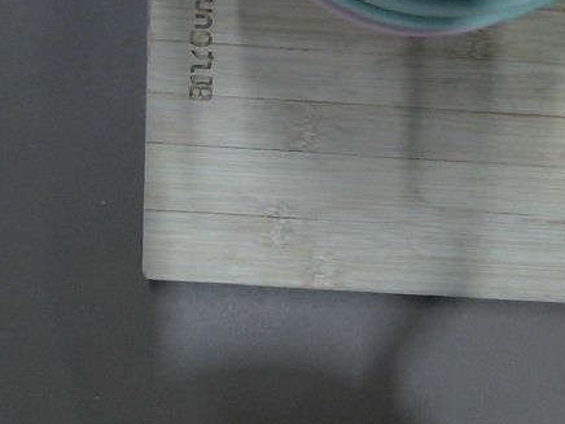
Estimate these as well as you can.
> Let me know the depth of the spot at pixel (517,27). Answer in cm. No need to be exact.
26
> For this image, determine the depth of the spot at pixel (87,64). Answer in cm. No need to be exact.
28
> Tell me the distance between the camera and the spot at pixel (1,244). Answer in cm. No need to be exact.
29
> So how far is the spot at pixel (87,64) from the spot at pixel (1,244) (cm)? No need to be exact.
10
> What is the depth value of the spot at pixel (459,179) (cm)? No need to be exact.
27
